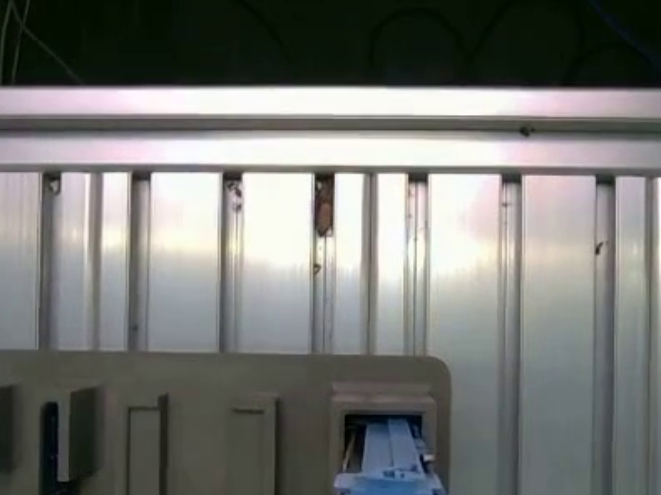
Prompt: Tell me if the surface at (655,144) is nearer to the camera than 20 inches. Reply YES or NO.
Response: YES

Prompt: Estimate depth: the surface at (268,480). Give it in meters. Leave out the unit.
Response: 0.260

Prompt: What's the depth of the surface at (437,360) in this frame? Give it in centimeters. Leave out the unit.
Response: 27.2

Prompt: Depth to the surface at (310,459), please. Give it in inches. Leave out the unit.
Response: 10.5

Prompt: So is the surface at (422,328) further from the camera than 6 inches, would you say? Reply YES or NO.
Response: YES

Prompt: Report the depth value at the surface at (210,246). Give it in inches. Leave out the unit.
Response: 11.5

